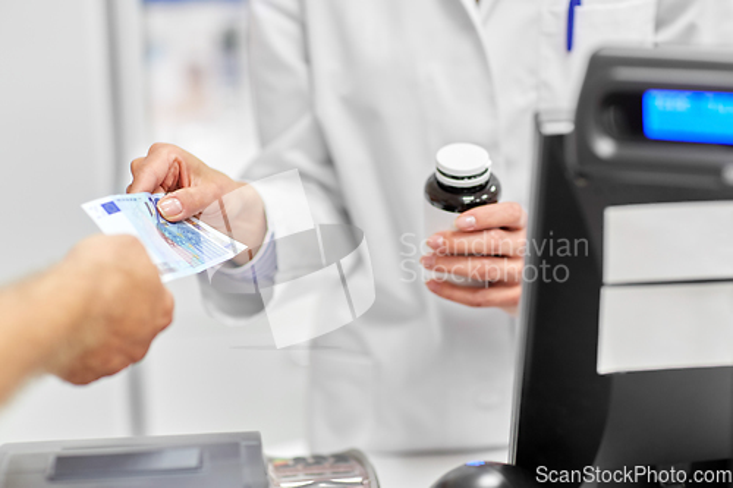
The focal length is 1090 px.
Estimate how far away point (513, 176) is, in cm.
113.8
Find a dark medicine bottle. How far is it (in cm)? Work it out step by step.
Pixel: (458, 185)
Edges: (425, 238), (483, 148)
Size in the image = sqrt((483 - 425)**2 + (238 - 148)**2) = 107 px
Actual size ~ 8.4 cm
Distance from the camera = focal length * actual size / size in the image = 1090 * 8.4 / 107 = 85.6 cm
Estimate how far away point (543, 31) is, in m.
1.113
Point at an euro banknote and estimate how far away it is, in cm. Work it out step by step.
Pixel: (163, 235)
Edges: (84, 204), (227, 260)
Size in the image = sqrt((227 - 84)**2 + (260 - 204)**2) = 154 px
Actual size ~ 11.1 cm
Distance from the camera = focal length * actual size / size in the image = 1090 * 11.1 / 154 = 78.6 cm
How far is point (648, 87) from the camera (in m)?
0.567
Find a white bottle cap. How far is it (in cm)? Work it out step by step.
Pixel: (462, 166)
Edges: (436, 164), (490, 166)
Size in the image = sqrt((490 - 436)**2 + (166 - 164)**2) = 54 px
Actual size ~ 4.3 cm
Distance from the camera = focal length * actual size / size in the image = 1090 * 4.3 / 54 = 86.8 cm
